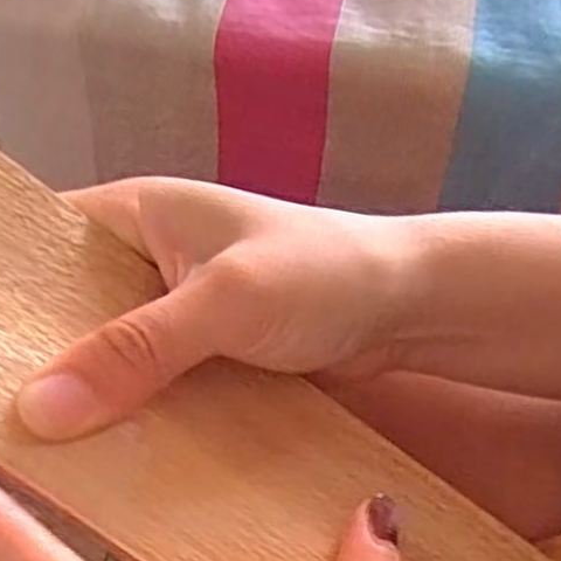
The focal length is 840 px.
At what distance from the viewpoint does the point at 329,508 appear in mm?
225

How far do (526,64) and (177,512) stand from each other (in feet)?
1.009

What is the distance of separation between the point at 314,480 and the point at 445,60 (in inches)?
10.42

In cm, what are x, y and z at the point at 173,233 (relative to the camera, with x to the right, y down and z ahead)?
(-2.9, -1.3, 22.5)

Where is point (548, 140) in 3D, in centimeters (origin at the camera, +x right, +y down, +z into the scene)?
(12.8, -6.8, 43.4)

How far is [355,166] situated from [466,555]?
266 millimetres

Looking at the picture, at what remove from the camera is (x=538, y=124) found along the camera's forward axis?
43.2 cm

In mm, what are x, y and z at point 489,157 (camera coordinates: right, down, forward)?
(103, -61, 443)

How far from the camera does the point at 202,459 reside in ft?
0.699

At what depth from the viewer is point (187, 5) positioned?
0.445 m

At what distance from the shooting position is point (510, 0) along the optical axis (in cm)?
44.6

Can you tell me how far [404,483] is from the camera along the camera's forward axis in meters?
0.242

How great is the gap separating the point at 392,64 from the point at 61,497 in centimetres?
30.9

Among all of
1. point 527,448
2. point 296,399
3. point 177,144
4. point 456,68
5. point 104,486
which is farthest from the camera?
point 177,144

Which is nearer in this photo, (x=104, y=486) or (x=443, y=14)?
(x=104, y=486)

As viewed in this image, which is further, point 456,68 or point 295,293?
point 456,68

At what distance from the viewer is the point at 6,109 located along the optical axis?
1.592 feet

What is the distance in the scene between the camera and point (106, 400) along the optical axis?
0.635 ft

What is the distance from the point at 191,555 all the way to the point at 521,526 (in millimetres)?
182

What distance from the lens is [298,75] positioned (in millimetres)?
445

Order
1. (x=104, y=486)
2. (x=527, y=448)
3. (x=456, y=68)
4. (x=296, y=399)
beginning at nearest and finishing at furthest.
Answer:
(x=104, y=486) < (x=296, y=399) < (x=527, y=448) < (x=456, y=68)

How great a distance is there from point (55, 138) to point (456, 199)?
232 mm

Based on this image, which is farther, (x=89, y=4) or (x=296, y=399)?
(x=89, y=4)
